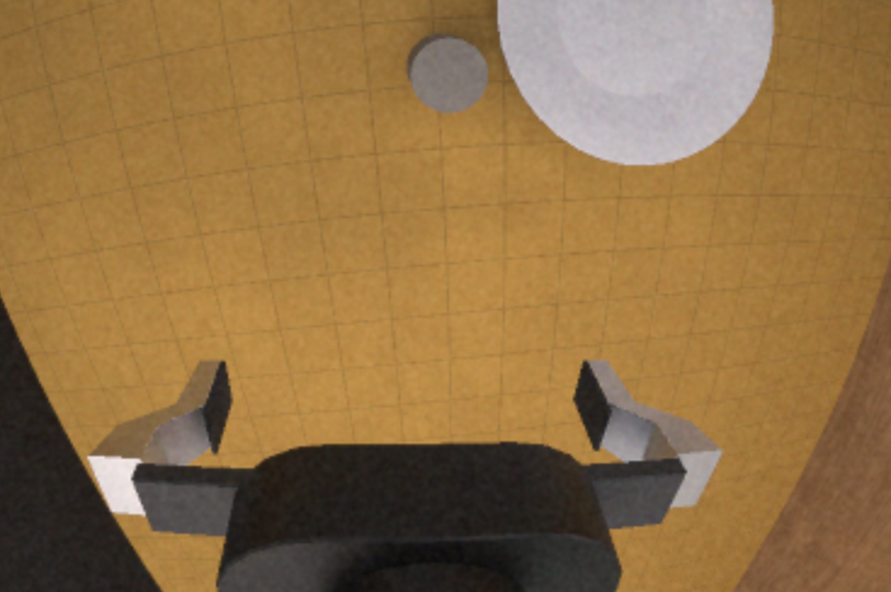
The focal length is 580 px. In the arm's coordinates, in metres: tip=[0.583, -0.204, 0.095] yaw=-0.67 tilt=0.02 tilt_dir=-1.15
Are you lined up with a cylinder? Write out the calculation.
Cylinder: pixel (447, 74)
Spot straight below the gripper: (384, 180)
Offset right in the picture ≈ 0.029 m
Offset up in the picture ≈ 0.065 m
Picture right, in the arm's axes = (cos(yaw), sin(yaw)) = (cos(-0.67), sin(-0.67)) = (0.784, -0.621)
Picture up, in the arm's axes = (-sin(yaw), cos(yaw)) = (0.621, 0.784)
Move = offset right × picture right + offset up × picture up = 0.029 × (0.784, -0.621) + 0.065 × (0.621, 0.784) = (0.063, 0.033) m
Target = tip + move = (0.583, -0.204) + (0.063, 0.033) = (0.646, -0.171) m
Distance to move = √(0.063² + 0.033²) = 0.071 m
Lined up (within 0.02 m)? 0.071 ≥ 0.02, so no
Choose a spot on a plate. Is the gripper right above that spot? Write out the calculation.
Plate: pixel (634, 15)
Spot straight below the gripper: (384, 180)
Offset right in the picture ≈ 0.133 m
Offset up in the picture ≈ 0.103 m
Picture right, in the arm's axes = (cos(yaw), sin(yaw)) = (cos(-0.67), sin(-0.67)) = (0.784, -0.621)
Picture up, in the arm's axes = (-sin(yaw), cos(yaw)) = (0.621, 0.784)
Move = offset right × picture right + offset up × picture up = 0.133 × (0.784, -0.621) + 0.103 × (0.621, 0.784) = (0.168, -0.002) m
Target = tip + move = (0.583, -0.204) + (0.168, -0.002) = (0.751, -0.206) m
Distance to move = √(0.168² + (-0.002)²) = 0.168 m
Lined up (within 0.02 m)? 0.168 ≥ 0.02, so no
